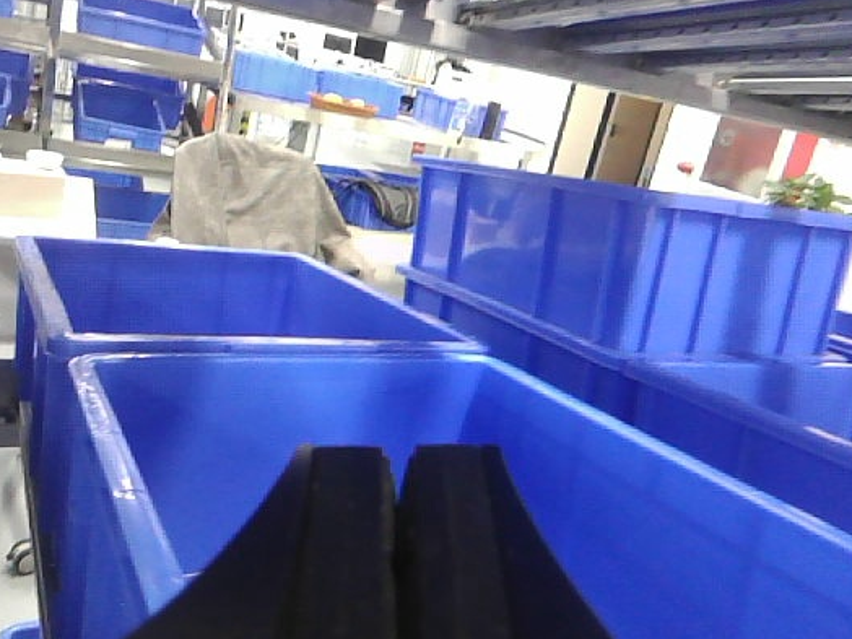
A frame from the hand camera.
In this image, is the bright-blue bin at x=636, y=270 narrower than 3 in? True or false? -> False
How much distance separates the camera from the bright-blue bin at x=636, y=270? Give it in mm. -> Around 782 mm
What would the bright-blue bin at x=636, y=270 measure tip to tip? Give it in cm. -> Around 52.3 cm
